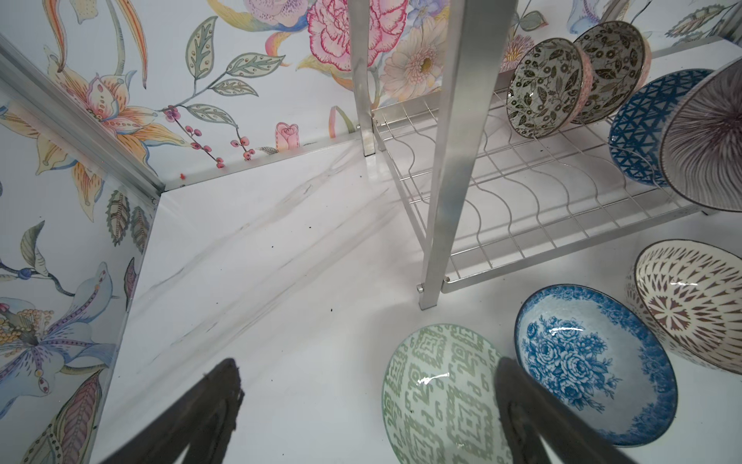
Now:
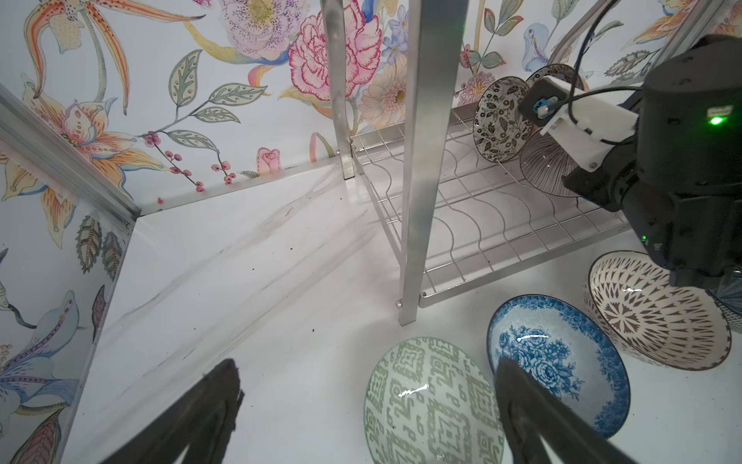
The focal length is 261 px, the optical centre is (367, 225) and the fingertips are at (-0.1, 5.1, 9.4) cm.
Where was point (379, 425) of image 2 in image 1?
[397, 409]
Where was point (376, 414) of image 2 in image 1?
[395, 398]
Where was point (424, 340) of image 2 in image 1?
[447, 327]
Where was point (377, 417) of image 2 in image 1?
[395, 401]
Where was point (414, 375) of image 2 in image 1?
[434, 361]
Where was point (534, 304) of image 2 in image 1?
[569, 295]
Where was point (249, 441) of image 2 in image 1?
[267, 415]
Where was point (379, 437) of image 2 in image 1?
[397, 421]
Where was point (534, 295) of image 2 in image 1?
[570, 285]
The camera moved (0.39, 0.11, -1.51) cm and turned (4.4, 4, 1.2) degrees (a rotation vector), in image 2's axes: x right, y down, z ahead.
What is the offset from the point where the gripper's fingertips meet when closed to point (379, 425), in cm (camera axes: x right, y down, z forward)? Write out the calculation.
Same point in image 1: (397, 409)
Lens distortion: small
Without the rotation = (397, 409) rotated by (-4.4, -4, -1.2) degrees = (384, 439)
Shift in y = 439 - 425 = 14 px
Pixels from centre = 439 - 225 = 214 px
Depth = (focal length * move down - pixels from centre * move ahead) / shift = (261 * 0.11 - 214 * (-1.51)) / 14 = (28.71 - (-323.14)) / 14 = 351.85 / 14 = 25.1 cm
Right of the camera: about 1.2 cm
Down from the camera: about 18.0 cm
From the fingertips = (right, down, depth) - fingertips = (1.2, 18.0, 25.1) - (-0.1, 5.1, 9.4) = (1.3, 12.9, 15.7) cm
If I closed now, would that point be between the fingertips? no
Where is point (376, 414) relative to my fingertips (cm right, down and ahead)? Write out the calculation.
Same point in image 1: (395, 398)
Lens distortion: small
Without the rotation = (395, 398) rotated by (-4.4, -4, -1.2) degrees = (382, 427)
Shift in y = 427 - 414 = 13 px
Pixels from centre = 427 - 225 = 202 px
Depth = (focal length * move down - pixels from centre * move ahead) / shift = (261 * 0.11 - 202 * (-1.51)) / 13 = (28.71 - (-305.02)) / 13 = 333.73 / 13 = 25.7 cm
Right of the camera: about 0.9 cm
Down from the camera: about 17.4 cm
From the fingertips = (right, down, depth) - fingertips = (0.9, 17.4, 25.7) - (-0.1, 5.1, 9.4) = (1.0, 12.3, 16.3) cm
If I closed now, would that point be between the fingertips? no
